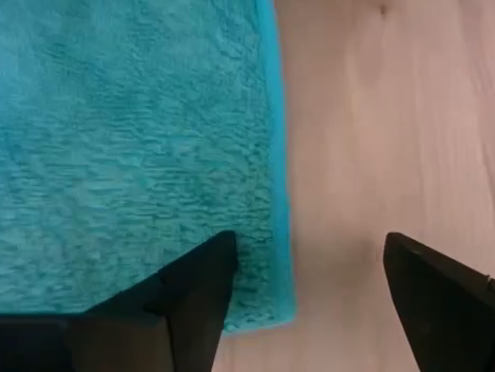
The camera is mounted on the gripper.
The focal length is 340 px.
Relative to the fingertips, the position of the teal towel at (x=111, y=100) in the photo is higher.
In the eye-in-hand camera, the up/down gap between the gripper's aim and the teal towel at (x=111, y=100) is 4.3cm up.
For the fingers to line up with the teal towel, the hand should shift 6.5cm to the left.
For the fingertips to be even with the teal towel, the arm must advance 1.8cm.
